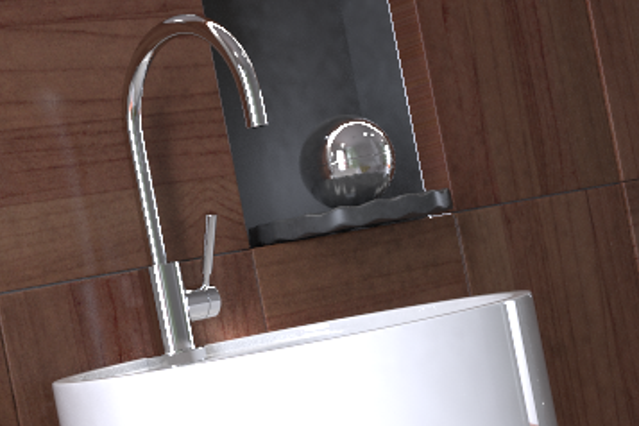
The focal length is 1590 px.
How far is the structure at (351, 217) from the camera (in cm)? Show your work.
Endpoints: (249, 235), (451, 198)
Real span ≈ 22.2 cm
Apparent span = √((451 - 249)² + (235 - 198)²) = 205 px
Depth = focal length · real span / apparent span = 1590 · 22.2 / 205 = 172.2 cm
